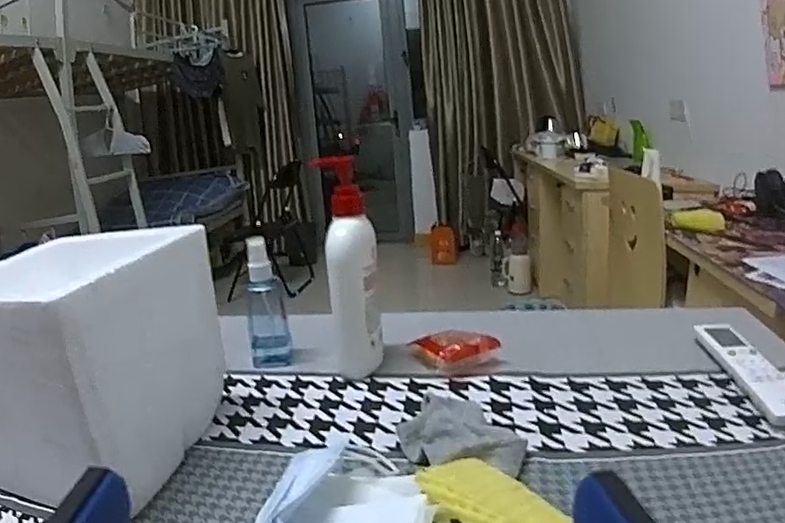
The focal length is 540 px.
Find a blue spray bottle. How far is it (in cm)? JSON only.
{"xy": [266, 305], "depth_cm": 52.9}
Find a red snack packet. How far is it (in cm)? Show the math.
Pixel: (456, 349)
Edges: (412, 350), (499, 350)
Apparent span = 499 − 412 = 87 px
True span ≈ 8.5 cm
Distance = focal length × true span ÷ apparent span = 540 × 8.5 ÷ 87 = 52.8 cm
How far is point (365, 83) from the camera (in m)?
3.86
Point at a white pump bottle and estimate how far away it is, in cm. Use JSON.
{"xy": [355, 283], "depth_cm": 47.0}
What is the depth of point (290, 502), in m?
0.26
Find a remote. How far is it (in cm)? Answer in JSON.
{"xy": [756, 371], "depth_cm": 37.8}
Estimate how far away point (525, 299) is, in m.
2.76
